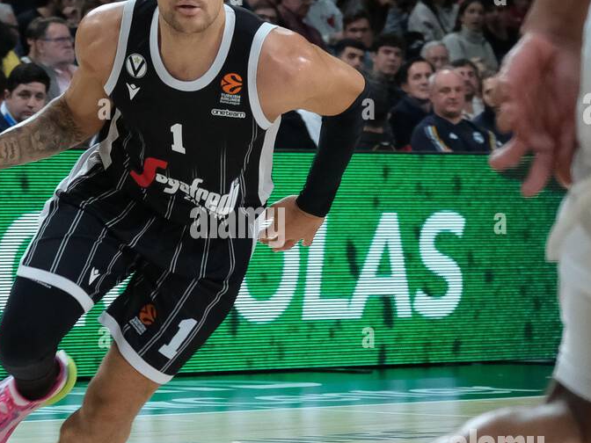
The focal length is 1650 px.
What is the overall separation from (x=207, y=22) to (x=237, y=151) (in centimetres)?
43

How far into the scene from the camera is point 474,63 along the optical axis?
1395 cm

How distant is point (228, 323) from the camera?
36.4 feet

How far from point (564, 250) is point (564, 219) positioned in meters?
0.05

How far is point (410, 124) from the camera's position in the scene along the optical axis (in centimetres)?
1285

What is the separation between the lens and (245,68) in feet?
17.5

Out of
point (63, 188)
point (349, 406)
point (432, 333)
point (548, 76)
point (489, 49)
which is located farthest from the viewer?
point (489, 49)

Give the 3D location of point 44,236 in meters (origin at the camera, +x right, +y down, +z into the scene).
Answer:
(-0.79, 0.05, 5.16)

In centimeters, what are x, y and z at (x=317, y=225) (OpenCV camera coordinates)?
(7, 1, 559)

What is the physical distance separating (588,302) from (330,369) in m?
9.26

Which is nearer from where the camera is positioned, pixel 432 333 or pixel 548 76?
pixel 548 76

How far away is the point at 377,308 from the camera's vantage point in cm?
1170

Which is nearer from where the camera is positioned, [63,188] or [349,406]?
[63,188]

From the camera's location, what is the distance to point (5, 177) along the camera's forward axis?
10235 millimetres

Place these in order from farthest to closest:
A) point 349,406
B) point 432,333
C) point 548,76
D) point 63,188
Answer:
point 432,333, point 349,406, point 63,188, point 548,76

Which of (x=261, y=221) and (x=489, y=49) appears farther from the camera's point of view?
(x=489, y=49)

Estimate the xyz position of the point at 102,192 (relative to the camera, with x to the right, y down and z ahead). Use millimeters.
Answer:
(-624, -95, 5333)

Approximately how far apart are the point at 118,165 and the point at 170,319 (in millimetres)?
565

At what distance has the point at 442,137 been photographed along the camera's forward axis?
12.3 metres

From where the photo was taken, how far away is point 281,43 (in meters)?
5.41

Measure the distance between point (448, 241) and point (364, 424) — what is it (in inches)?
131

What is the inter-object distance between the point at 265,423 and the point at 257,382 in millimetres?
2009

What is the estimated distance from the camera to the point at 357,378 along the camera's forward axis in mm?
11302
